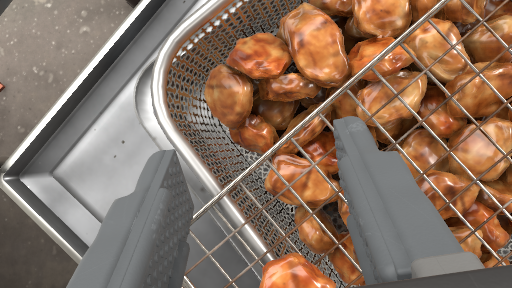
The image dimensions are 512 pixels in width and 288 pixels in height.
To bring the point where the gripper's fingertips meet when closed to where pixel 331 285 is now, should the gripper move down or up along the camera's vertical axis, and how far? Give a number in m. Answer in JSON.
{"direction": "down", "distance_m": 0.063}

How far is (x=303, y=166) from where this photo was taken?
26.9 centimetres

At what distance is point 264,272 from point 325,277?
0.032m

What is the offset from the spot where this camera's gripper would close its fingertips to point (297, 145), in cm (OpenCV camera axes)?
(2.1, -0.8, 6.4)

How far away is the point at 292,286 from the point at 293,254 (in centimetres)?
1.6

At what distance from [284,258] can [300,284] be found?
1.5 centimetres

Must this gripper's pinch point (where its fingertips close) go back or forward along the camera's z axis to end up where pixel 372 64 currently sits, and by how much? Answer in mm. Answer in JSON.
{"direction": "forward", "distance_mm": 50}

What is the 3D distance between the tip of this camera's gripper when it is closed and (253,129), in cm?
12.1

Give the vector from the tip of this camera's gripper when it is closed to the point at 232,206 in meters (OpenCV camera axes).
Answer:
(-0.015, 0.027, 0.069)

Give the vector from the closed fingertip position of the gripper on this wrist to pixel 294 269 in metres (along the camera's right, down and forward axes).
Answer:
(0.018, 0.056, 0.049)

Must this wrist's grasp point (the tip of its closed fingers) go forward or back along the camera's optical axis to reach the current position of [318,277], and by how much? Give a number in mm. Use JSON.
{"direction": "forward", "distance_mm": 48}

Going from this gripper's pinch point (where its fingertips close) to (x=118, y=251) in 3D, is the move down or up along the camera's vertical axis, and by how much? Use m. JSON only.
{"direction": "down", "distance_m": 0.019}

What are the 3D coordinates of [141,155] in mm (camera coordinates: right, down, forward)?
(-93, 9, 322)

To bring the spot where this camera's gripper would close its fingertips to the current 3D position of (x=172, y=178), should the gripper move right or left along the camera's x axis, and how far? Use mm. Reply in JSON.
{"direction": "left", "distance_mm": 31}

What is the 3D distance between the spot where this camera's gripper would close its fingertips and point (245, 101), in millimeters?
116

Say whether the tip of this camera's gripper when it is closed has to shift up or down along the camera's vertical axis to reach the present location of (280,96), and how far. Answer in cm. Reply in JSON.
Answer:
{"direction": "up", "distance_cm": 4.0}

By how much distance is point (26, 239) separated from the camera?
1.253 metres

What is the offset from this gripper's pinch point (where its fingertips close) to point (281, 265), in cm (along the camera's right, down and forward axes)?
(1.2, 5.4, 4.9)

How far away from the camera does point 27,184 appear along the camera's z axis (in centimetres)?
33.0

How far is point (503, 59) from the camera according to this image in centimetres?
24.8
